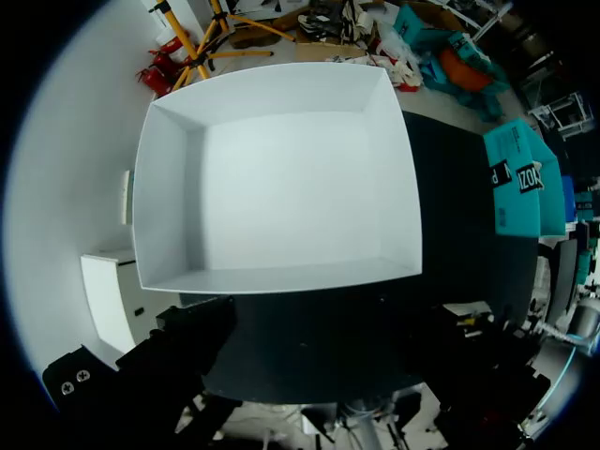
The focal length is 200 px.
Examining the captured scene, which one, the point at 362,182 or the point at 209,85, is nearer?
the point at 209,85

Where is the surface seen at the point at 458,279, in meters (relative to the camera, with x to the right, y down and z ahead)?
(0.357, 0.115, 0.348)

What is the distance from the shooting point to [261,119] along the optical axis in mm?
339

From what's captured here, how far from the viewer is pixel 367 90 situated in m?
0.26

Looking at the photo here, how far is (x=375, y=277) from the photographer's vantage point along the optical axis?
219mm

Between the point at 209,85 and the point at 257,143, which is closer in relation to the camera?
the point at 209,85

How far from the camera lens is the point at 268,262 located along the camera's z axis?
34.5 cm

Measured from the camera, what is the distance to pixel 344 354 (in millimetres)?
348

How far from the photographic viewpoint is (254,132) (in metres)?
0.34

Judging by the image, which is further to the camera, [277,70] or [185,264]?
[185,264]

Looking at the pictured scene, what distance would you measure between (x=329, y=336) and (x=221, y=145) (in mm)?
428

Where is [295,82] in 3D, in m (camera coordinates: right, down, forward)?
(-0.015, -0.227, 0.245)

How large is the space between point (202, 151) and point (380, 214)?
0.36 m

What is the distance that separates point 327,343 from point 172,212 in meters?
0.39

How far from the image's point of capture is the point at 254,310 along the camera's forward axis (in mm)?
345

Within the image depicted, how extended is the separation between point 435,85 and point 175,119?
1.80 metres

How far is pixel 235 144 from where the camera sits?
339mm

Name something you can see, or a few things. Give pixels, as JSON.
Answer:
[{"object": "teal box", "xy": [519, 182]}]
